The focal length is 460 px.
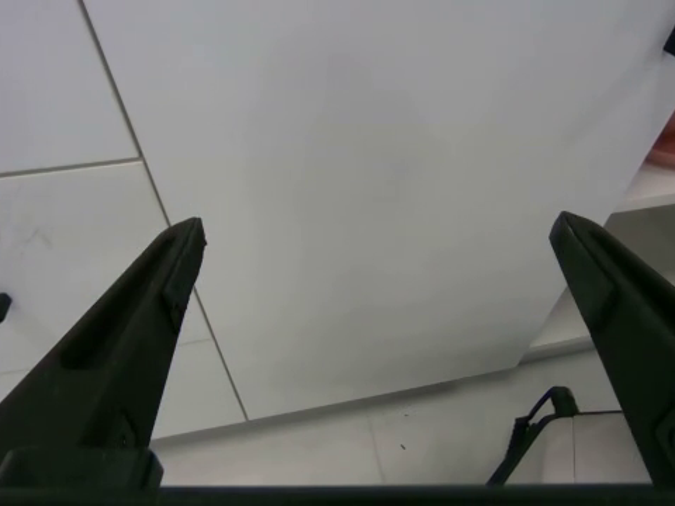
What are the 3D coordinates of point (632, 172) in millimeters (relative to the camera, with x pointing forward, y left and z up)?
(344, -222, 61)

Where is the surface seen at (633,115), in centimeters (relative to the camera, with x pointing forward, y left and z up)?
(29.9, -19.4, 9.0)

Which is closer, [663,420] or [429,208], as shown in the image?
[663,420]

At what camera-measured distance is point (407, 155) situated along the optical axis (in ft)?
0.943

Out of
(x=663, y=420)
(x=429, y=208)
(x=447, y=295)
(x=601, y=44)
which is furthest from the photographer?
(x=447, y=295)

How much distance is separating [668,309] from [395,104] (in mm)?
194

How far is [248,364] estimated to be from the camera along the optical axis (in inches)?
17.81

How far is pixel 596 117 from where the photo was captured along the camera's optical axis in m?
0.294

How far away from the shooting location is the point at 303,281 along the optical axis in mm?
366

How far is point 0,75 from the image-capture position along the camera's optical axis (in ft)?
0.698

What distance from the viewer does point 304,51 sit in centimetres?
22.6

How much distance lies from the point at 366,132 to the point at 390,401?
20.12 inches

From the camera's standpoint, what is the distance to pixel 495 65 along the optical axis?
25.1 centimetres

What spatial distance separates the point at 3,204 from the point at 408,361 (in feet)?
1.319

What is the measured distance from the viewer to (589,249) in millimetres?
110

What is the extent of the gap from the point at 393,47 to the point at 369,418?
558 millimetres

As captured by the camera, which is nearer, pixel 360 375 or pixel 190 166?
pixel 190 166

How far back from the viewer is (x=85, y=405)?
0.072 m

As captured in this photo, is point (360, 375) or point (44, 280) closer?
point (44, 280)

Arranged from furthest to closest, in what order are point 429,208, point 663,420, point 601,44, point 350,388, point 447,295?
1. point 350,388
2. point 447,295
3. point 429,208
4. point 601,44
5. point 663,420

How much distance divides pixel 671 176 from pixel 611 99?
0.773 feet

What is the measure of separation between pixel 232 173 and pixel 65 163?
3.42 inches

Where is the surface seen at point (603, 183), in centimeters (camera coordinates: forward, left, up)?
(34.8, -20.3, 5.3)
